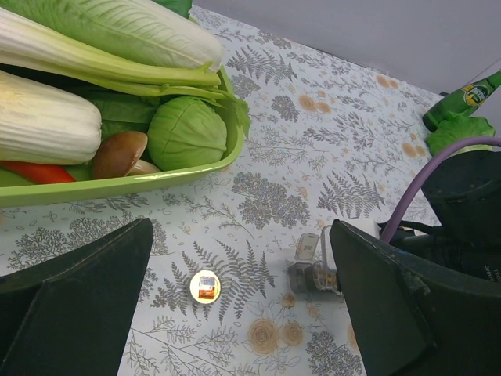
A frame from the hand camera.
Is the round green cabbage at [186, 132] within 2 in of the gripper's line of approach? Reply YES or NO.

NO.

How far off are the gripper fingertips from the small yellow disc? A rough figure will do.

Around 9 in.

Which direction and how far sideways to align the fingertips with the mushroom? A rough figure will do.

Left 5 in.

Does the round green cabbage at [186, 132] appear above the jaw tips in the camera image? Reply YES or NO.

YES.

